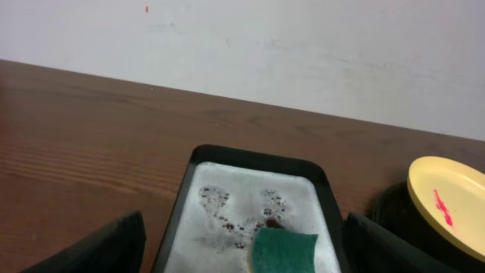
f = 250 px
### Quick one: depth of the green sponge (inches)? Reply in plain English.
Maybe 9.7 inches.

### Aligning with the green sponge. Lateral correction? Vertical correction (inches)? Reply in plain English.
Approximately 1.6 inches to the right and 5.4 inches down.

